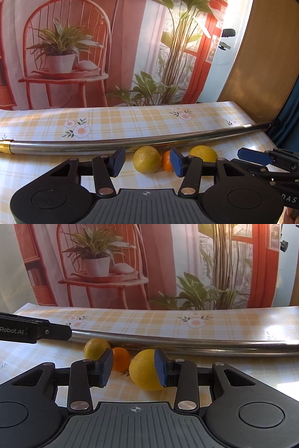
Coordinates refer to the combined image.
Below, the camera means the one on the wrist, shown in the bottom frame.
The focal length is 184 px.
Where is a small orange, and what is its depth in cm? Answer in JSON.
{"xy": [121, 358], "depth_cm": 30.5}
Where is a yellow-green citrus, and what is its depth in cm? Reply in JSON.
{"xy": [94, 348], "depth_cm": 30.5}
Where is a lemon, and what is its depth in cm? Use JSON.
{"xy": [144, 370], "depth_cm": 24.6}
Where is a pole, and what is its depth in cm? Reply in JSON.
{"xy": [215, 346], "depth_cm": 29.6}
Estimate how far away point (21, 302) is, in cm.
136.0
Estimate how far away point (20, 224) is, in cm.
88.6
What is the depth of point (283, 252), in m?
0.649
